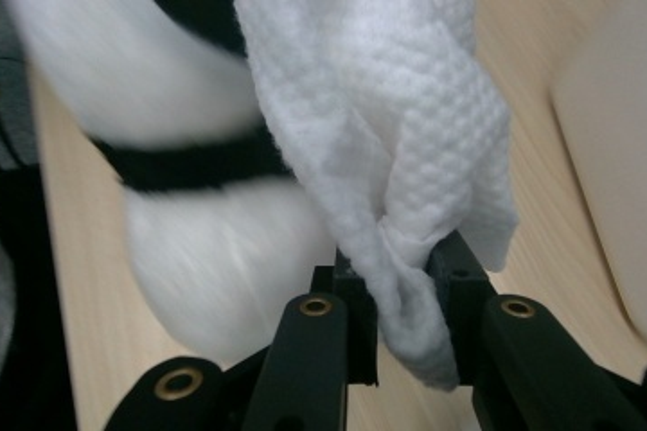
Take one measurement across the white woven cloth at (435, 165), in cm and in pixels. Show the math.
Real span ≈ 4.5 cm
Opposite edges: (316, 203), (506, 143)
Span in the image = √((506 − 316)² + (203 − 143)²) = 199 px
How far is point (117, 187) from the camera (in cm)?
27.8
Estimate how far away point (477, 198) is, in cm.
9.3
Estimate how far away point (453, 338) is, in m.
0.078
